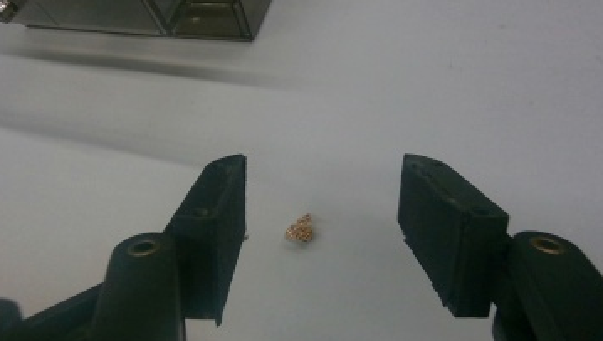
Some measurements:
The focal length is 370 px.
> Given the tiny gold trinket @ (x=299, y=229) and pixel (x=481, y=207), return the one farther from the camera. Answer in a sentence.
The tiny gold trinket @ (x=299, y=229) lies farther out.
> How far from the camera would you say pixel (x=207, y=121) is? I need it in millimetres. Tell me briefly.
Roughly 246 millimetres from the viewpoint.
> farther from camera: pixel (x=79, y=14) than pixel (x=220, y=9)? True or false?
false
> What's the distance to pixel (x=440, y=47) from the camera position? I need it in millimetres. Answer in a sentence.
It's about 248 millimetres away.
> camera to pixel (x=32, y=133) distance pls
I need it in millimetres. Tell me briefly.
263 millimetres or so.
